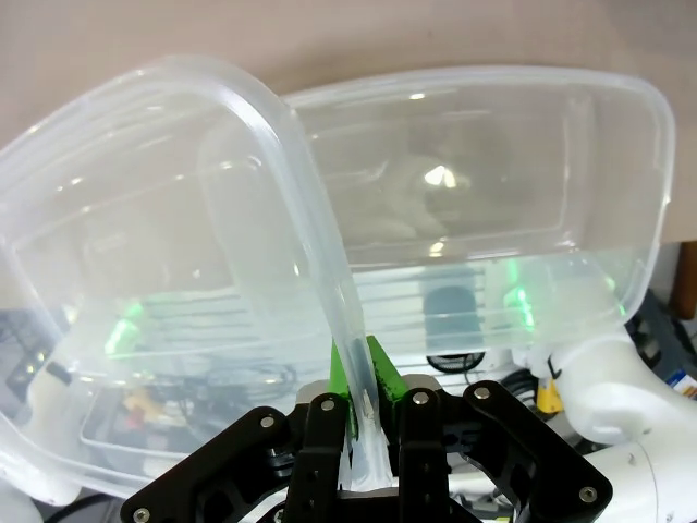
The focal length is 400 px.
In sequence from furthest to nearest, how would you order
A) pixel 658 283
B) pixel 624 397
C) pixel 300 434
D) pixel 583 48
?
pixel 658 283 → pixel 624 397 → pixel 583 48 → pixel 300 434

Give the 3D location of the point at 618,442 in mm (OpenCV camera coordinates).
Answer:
(275, 181, 318)

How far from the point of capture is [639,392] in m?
0.315

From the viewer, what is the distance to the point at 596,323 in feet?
1.291

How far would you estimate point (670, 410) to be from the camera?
282 millimetres

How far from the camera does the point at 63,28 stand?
0.927 ft

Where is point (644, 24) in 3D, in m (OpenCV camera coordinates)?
(0.257, -0.217, 0.231)

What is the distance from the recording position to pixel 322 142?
0.328 m

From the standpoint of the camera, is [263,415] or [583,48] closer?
[263,415]

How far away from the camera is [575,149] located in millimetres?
304

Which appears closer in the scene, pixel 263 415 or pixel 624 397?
pixel 263 415

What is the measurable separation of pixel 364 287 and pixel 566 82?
277mm

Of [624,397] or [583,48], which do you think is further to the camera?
[624,397]

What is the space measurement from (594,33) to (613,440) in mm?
394

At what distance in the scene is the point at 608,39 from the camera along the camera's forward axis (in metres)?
0.248

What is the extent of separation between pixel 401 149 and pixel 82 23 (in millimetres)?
358

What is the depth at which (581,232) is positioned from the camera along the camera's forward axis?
13.58 inches

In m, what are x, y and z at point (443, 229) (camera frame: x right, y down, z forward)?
(0.084, -0.037, 0.362)

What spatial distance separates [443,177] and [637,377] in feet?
0.970

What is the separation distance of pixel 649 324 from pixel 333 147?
157.8 cm

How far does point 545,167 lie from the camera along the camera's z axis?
0.317 meters

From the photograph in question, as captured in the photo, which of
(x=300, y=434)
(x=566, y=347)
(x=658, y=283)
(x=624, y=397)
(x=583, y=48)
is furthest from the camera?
(x=658, y=283)

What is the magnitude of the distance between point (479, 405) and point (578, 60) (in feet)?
1.018
